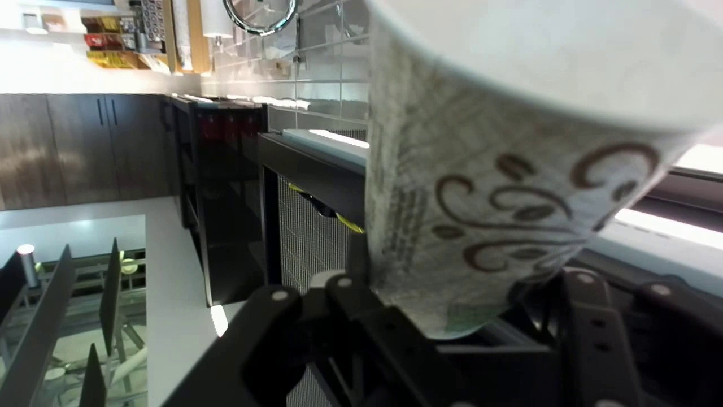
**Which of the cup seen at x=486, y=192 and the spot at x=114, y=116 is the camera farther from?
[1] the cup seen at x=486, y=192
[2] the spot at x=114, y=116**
[2] the spot at x=114, y=116

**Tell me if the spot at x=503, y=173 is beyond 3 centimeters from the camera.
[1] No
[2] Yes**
[2] Yes

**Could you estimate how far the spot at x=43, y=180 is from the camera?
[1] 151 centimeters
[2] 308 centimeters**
[2] 308 centimeters

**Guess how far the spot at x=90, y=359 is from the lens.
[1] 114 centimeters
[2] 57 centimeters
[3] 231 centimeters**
[3] 231 centimeters

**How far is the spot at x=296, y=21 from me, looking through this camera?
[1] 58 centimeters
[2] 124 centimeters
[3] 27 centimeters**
[2] 124 centimeters

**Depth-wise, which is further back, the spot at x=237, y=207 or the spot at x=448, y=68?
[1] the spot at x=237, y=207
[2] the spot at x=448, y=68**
[1] the spot at x=237, y=207

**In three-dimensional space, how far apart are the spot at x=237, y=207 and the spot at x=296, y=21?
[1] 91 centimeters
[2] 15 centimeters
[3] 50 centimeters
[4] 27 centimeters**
[1] 91 centimeters

